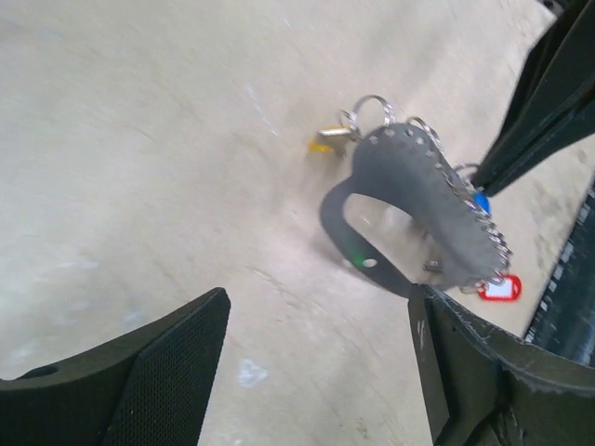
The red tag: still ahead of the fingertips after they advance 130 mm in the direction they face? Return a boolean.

false

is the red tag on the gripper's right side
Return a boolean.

true

